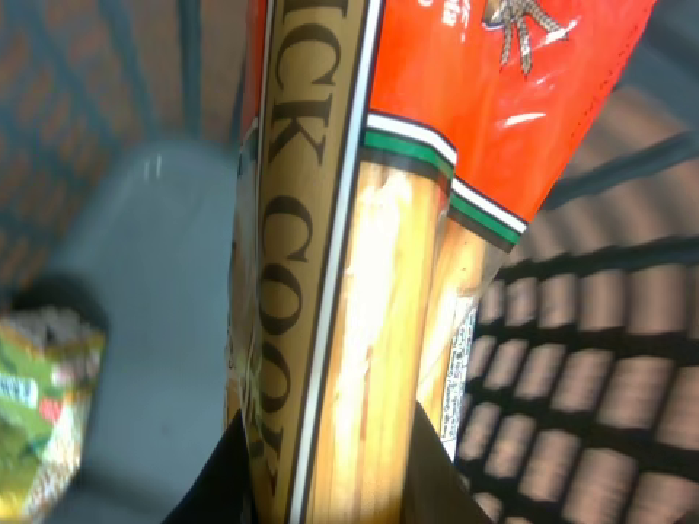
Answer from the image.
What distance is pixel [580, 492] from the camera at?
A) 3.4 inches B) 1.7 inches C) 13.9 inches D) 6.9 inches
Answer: D
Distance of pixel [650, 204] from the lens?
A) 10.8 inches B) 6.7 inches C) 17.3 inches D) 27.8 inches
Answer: B
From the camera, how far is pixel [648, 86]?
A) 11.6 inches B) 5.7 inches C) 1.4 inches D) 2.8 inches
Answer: B
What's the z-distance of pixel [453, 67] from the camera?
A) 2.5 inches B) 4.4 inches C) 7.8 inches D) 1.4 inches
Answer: A
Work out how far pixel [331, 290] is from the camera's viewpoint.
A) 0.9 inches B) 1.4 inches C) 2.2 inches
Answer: C
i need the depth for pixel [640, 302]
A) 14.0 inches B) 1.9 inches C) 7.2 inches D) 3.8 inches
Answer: C
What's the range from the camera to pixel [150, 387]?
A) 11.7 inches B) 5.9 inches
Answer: A
